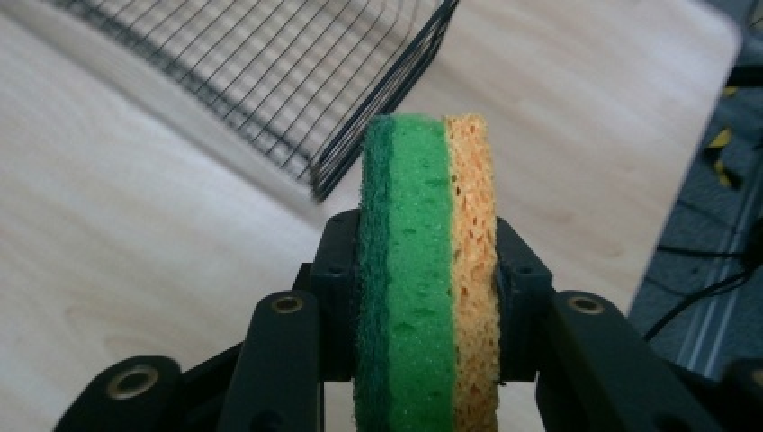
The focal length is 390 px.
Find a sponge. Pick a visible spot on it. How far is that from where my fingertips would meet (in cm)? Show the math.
Where the fingertips would meet: pixel (411, 245), depth ≈ 11.2 cm
Sponge: pixel (427, 323), depth ≈ 7.3 cm
Forward = object depth − fingertip depth = 7.3 − 11.2 = -3.9 cm
Right of the fingertips ≈ 0.0 cm
Down from the fingertips ≈ 1.1 cm
Total distance = √(forward² + right² + down²) = √((-3.9)² + 0.0² + 1.1²) = 4.1 cm
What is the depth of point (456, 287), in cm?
7.6
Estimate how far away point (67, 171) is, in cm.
23.8
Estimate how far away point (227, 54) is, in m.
0.270
